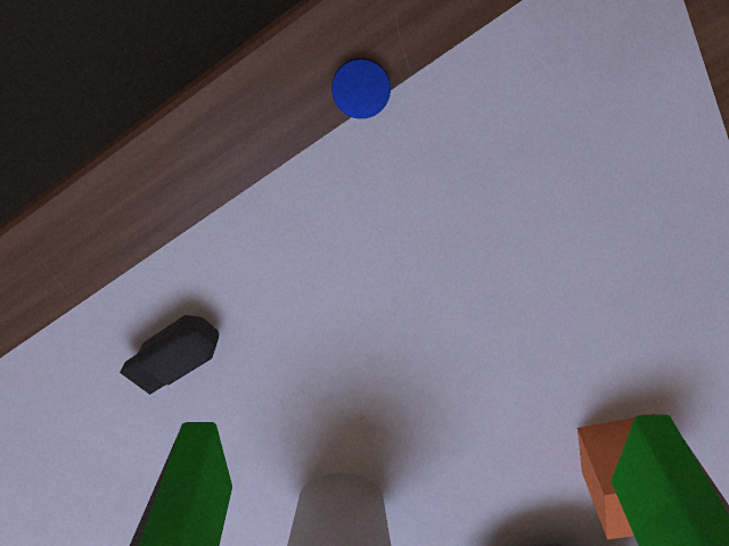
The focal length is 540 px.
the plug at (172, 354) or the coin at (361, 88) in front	coin
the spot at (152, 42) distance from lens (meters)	0.910
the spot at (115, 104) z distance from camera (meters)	0.968
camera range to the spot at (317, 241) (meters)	0.208
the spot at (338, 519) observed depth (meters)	0.264
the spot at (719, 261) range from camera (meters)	0.213
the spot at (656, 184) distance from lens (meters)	0.194
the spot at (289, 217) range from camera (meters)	0.202
